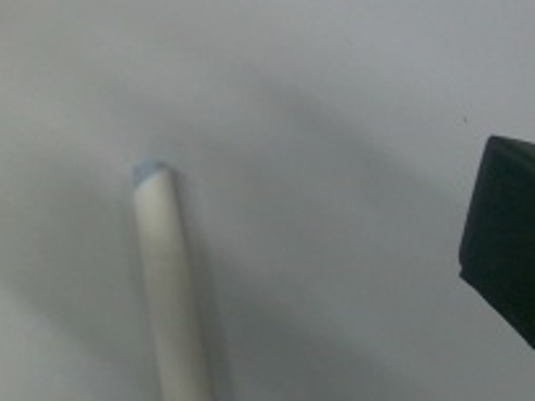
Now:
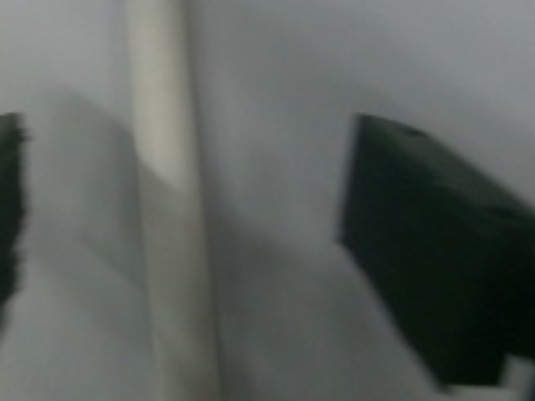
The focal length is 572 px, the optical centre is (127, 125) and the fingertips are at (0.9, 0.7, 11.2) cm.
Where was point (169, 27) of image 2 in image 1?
[166, 212]
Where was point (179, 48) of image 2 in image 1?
[176, 228]
